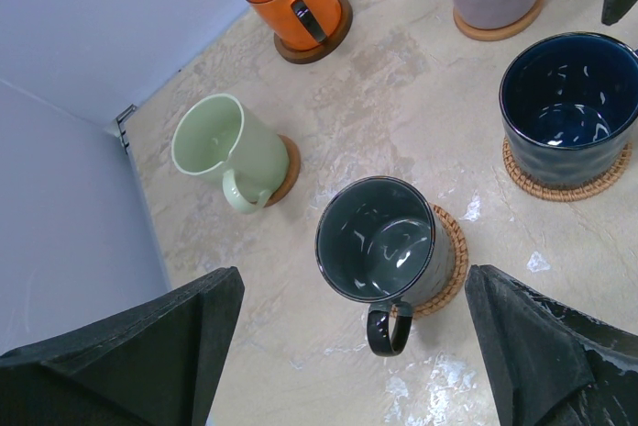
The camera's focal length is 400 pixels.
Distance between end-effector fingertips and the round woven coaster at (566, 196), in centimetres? 23.7 cm
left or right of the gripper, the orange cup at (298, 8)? Left
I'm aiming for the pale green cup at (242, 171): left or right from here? Left
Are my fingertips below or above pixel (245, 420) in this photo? Above
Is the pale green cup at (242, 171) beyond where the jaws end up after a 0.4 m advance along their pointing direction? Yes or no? No
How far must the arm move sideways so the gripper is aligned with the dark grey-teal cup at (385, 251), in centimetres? 1.6 cm to the right
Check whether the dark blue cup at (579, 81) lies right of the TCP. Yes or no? Yes
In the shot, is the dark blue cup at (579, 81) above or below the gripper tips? Above
